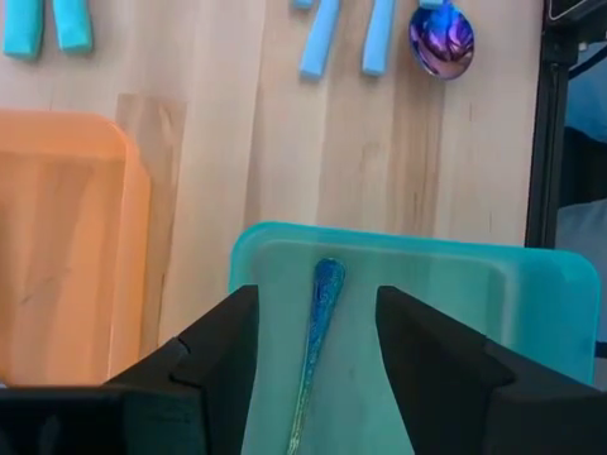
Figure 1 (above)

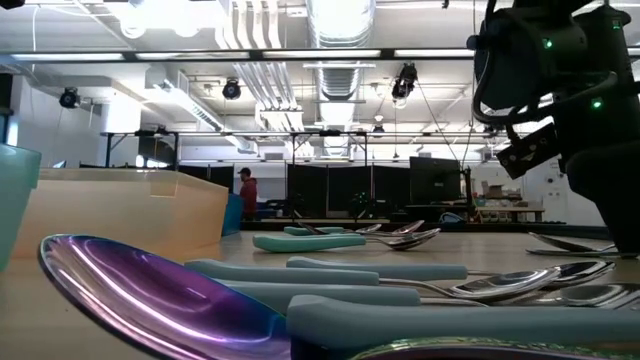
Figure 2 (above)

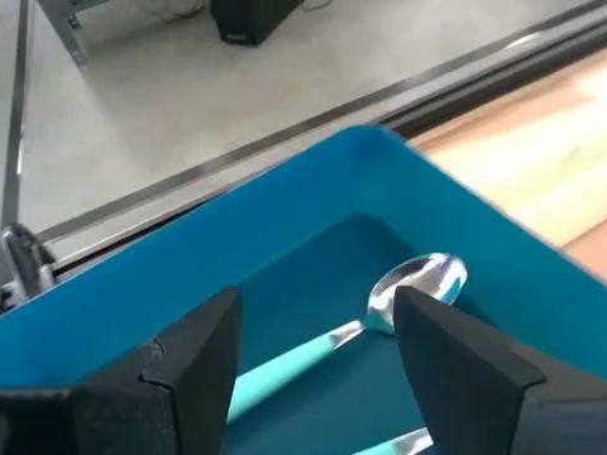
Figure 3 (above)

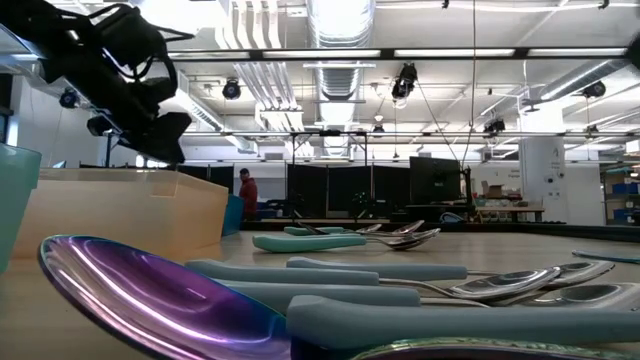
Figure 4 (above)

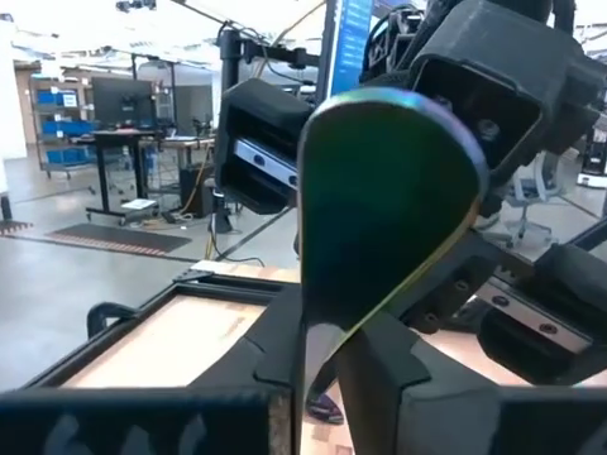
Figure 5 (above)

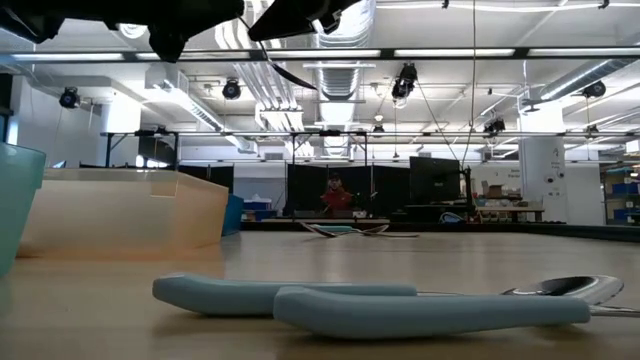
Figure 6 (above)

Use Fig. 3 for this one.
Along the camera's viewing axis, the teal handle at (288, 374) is 0.219 metres out.
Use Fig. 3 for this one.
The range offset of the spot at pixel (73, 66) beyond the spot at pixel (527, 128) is 2.118 metres.
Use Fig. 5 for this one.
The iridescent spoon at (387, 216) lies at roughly 0.072 metres from the camera.
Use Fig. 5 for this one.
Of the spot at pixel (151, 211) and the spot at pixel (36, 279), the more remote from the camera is the spot at pixel (151, 211).
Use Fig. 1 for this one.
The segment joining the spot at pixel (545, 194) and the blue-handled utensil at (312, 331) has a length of 0.180 metres.
